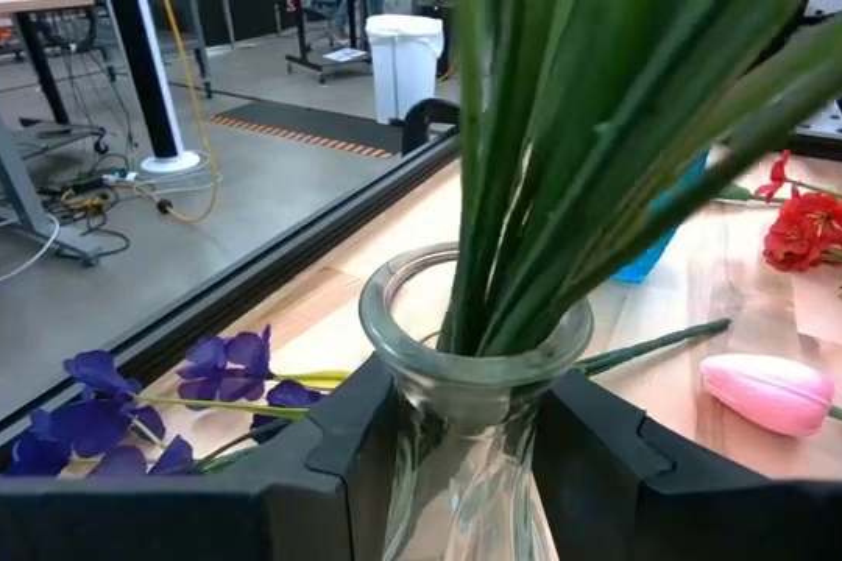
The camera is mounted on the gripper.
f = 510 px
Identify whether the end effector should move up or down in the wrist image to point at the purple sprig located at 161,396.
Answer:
down
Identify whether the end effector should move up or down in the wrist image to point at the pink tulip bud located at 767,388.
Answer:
down
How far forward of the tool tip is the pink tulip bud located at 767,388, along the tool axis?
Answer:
8.0cm
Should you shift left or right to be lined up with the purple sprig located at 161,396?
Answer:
left
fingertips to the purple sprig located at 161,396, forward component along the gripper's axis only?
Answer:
9.9cm
